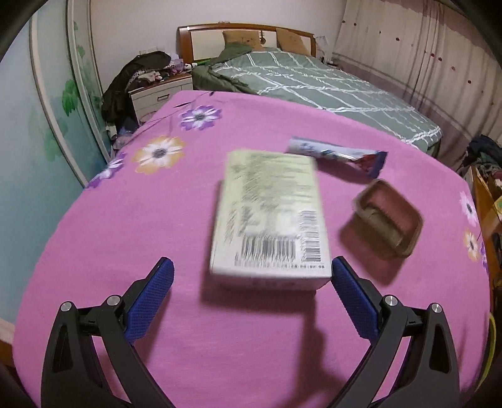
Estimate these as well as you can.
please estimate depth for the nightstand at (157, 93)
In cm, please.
Approximately 134.0 cm.

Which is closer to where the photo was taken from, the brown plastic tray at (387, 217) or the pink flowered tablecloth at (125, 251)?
The pink flowered tablecloth.

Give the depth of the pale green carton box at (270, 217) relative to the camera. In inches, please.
Approximately 5.0 in.

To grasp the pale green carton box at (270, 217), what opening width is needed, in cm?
Approximately 7.4 cm.

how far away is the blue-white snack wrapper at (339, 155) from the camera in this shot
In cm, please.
Approximately 19.5 cm.

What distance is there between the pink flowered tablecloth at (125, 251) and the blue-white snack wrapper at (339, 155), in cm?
Approximately 23.4 cm.

